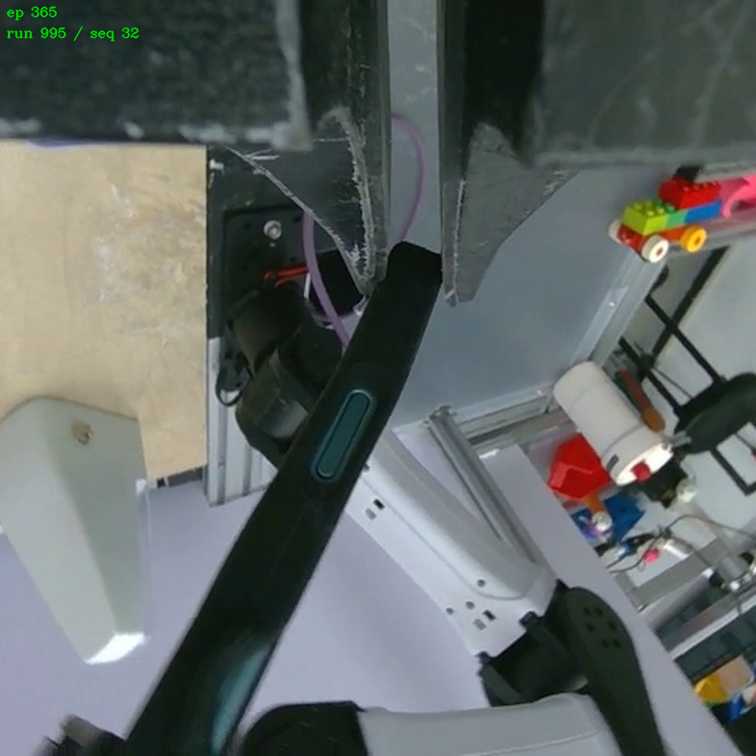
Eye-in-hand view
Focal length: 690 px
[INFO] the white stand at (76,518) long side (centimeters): 20.3
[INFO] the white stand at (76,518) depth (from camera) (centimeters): 49.9
